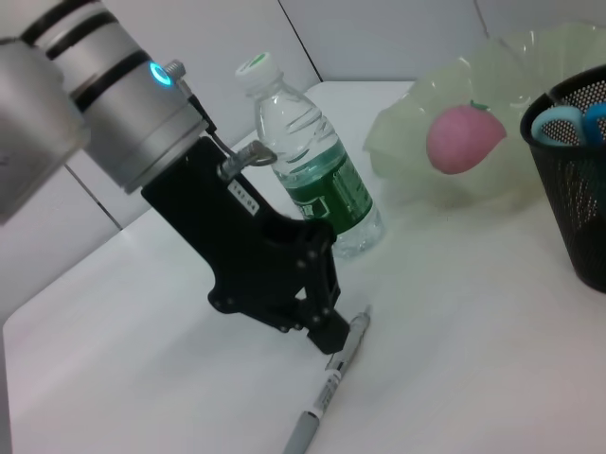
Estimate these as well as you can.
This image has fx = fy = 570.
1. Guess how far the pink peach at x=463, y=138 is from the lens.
0.460 m.
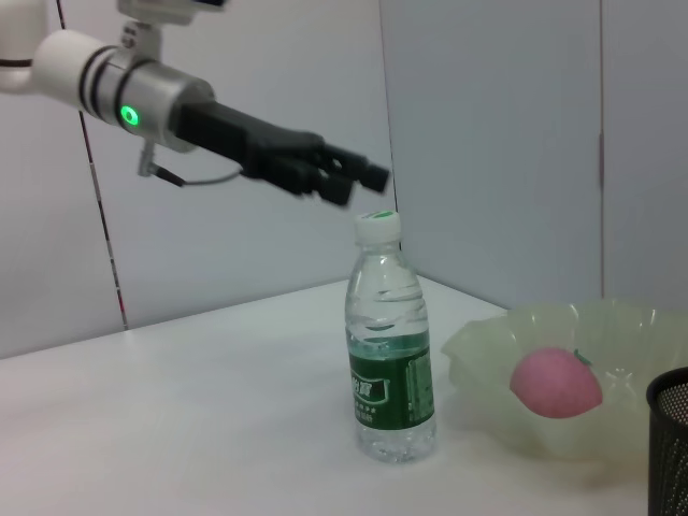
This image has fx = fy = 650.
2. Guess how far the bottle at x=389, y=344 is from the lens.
0.447 m.
